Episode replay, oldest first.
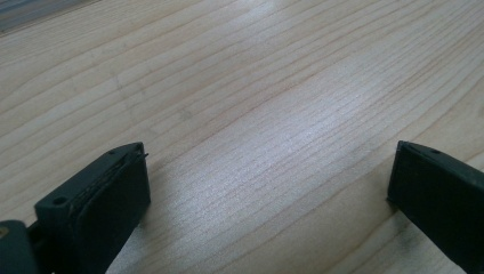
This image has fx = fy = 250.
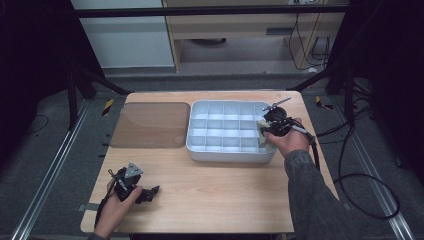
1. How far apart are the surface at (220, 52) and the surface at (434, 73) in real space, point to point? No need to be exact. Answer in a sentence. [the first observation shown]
Measured in 3D, the distance from the surface at (220, 52) to the surface at (434, 73) is 104 millimeters.
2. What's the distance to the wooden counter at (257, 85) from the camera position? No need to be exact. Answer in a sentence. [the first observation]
Measured from the camera, the wooden counter at (257, 85) is 117 millimeters away.
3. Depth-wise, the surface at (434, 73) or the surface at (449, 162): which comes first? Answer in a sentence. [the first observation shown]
Of the surface at (434, 73) and the surface at (449, 162), the camera is closer to the surface at (449, 162).
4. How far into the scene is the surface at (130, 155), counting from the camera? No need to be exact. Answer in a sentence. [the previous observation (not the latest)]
Looking through the camera, the surface at (130, 155) is about 75 millimeters away.
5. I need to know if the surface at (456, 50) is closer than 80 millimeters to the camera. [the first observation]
No
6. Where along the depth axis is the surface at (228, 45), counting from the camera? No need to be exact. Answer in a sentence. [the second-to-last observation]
Seen from the camera, the surface at (228, 45) lies at a depth of 127 millimeters.
